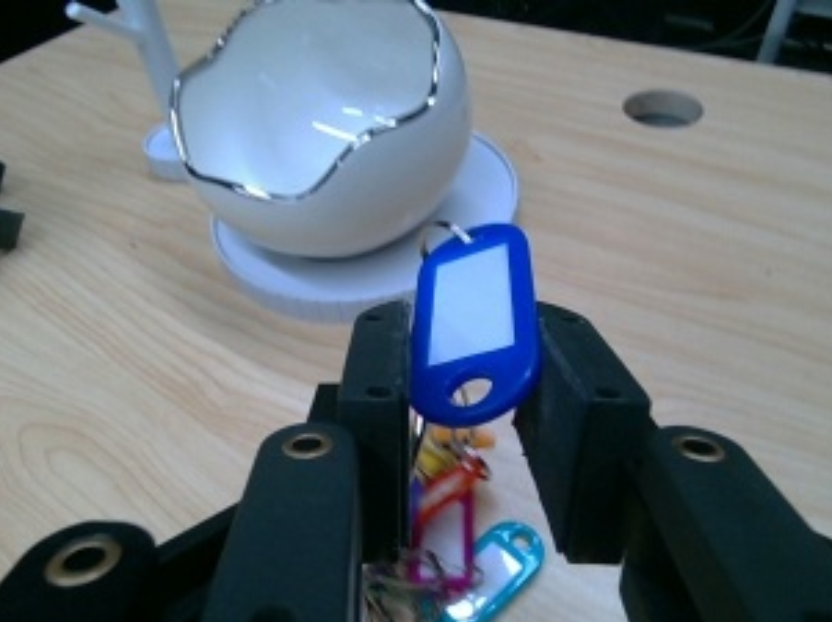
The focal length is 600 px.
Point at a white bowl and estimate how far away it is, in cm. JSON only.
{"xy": [322, 111], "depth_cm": 32.0}
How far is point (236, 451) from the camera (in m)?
0.24
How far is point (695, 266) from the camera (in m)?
0.29
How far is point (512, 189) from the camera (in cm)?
32.2
